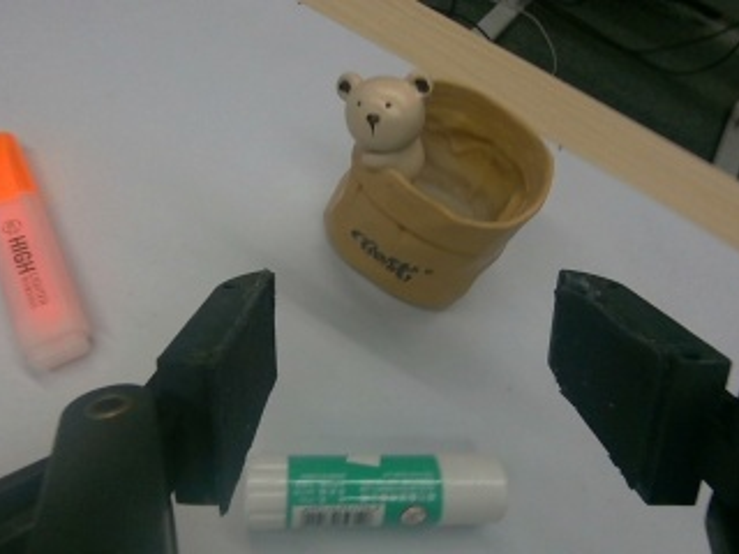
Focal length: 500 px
Operator: camera to the glue stick at 377,490 distance pls
a. 178mm
b. 116mm
Robot: a
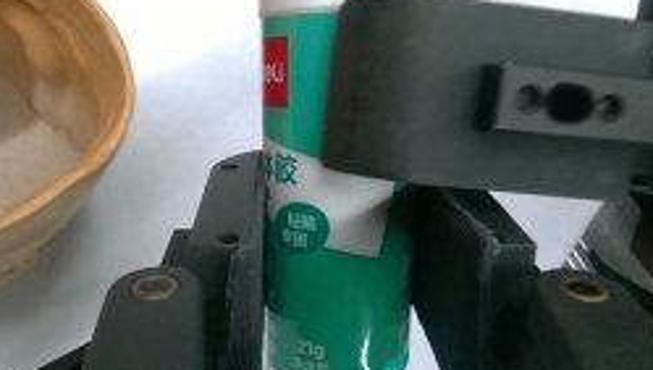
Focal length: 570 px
Operator: camera to the brown bowl at 95,51 distance pls
a. 68mm
b. 134mm
Robot: b
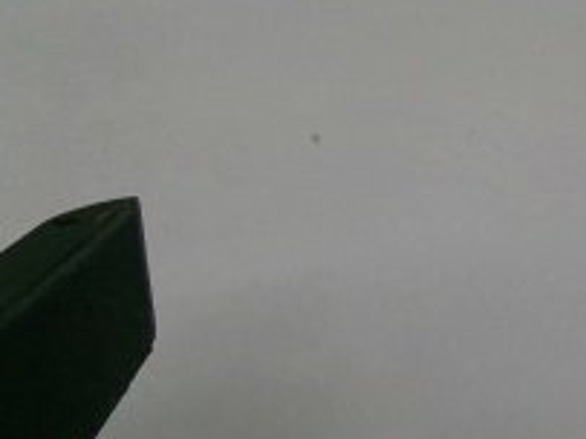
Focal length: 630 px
Operator: camera to the point at 379,140 distance pls
a. 376mm
b. 243mm
Robot: b
